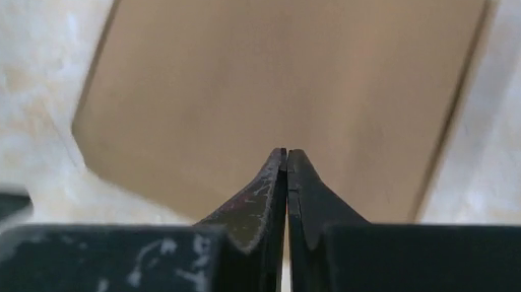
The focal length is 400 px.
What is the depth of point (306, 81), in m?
0.270
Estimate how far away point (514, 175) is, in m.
0.303
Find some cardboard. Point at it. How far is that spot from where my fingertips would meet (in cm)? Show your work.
Where the fingertips would meet: at (283, 161), depth ≈ 14.9 cm
Cardboard: at (247, 44), depth ≈ 27.8 cm
Ahead = object depth - fingertip depth = 27.8 - 14.9 = 12.9 cm
Right of the fingertips ≈ -2.8 cm
Down from the fingertips ≈ -6.5 cm
Straight-line distance = sqrt(ahead^2 + right^2 + down^2) = sqrt(12.9^2 + (-2.8)^2 + (-6.5)^2) = 14.7 cm
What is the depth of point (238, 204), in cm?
9.2
